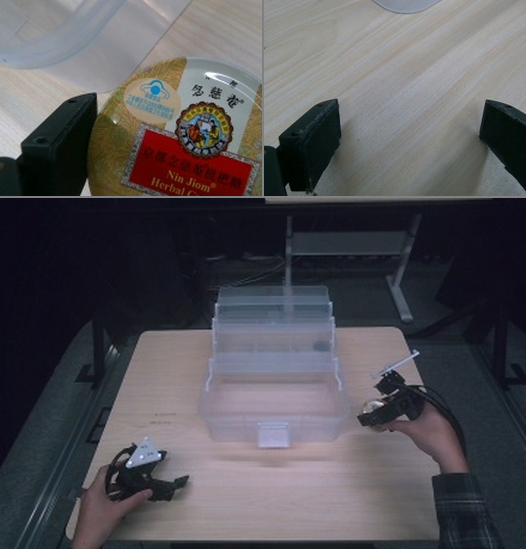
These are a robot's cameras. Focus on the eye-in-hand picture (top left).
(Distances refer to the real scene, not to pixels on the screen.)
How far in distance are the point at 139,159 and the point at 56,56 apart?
0.499 feet

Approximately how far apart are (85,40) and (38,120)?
0.069m

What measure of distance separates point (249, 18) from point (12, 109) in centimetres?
18.9

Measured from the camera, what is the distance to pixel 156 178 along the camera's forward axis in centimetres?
7.2

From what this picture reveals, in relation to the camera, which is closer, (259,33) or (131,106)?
(131,106)

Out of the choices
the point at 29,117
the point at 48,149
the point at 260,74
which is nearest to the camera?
the point at 48,149

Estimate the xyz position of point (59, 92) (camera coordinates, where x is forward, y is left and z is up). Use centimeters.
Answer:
(20.0, 5.2, 0.4)

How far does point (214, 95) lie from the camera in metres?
0.070

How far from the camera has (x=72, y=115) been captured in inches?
3.18

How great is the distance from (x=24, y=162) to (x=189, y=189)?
0.043 metres

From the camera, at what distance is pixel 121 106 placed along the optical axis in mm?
75

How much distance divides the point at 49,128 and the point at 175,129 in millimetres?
34

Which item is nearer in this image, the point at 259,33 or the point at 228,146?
the point at 228,146

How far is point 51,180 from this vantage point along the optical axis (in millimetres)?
67

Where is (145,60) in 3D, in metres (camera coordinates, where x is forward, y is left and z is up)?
(0.193, -0.011, 0.028)

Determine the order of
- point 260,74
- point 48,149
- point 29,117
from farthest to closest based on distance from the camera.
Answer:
1. point 29,117
2. point 260,74
3. point 48,149

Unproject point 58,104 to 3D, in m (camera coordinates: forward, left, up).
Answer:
(0.199, 0.053, -0.005)

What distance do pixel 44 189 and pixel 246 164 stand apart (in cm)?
5.2

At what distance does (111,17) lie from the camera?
202mm

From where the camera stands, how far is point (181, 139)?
71 mm

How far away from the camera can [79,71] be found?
0.200 metres

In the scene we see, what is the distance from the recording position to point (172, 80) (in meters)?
0.072
